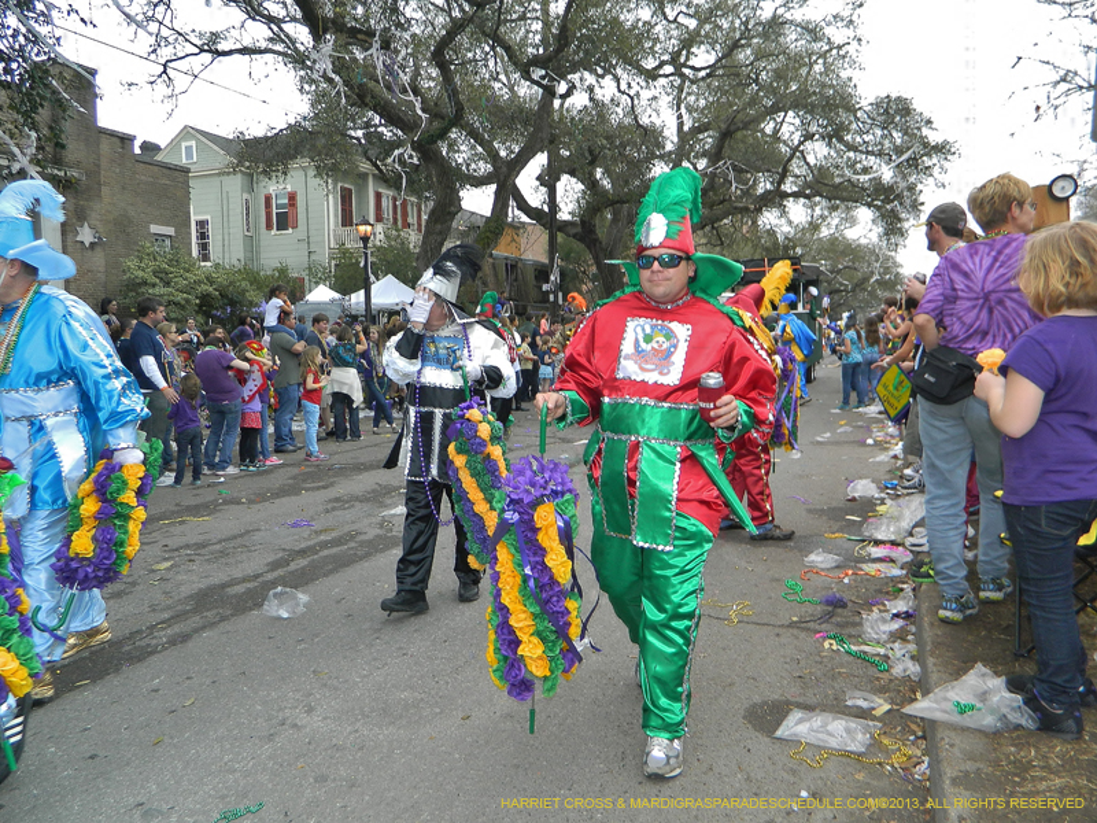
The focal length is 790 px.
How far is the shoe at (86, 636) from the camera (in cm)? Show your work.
Edges: (61, 654), (111, 634)
Physical span parallel to the image plane ~ 24.1 cm
Span in pixels = sqrt((111 - 61)**2 + (654 - 634)**2) = 54 px
Distance = focal length * physical span / span in pixels = 790 * 24.1 / 54 = 352.6 cm
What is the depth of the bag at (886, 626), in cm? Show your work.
Edges: (862, 624), (906, 624)
Physical span parallel to the image plane ~ 21.5 cm
Span in pixels = 906 - 862 = 44 px
Distance = focal length * physical span / span in pixels = 790 * 21.5 / 44 = 386.0 cm
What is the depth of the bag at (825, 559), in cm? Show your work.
Edges: (806, 556), (840, 563)
Physical span parallel to the image plane ~ 21.4 cm
Span in pixels = sqrt((840 - 806)**2 + (563 - 556)**2) = 35 px
Distance = focal length * physical span / span in pixels = 790 * 21.4 / 35 = 483.0 cm
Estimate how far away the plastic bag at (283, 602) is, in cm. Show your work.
Edges: (264, 600), (309, 600)
Physical span parallel to the image plane ~ 23.3 cm
Span in pixels = 309 - 264 = 45 px
Distance = focal length * physical span / span in pixels = 790 * 23.3 / 45 = 409.0 cm
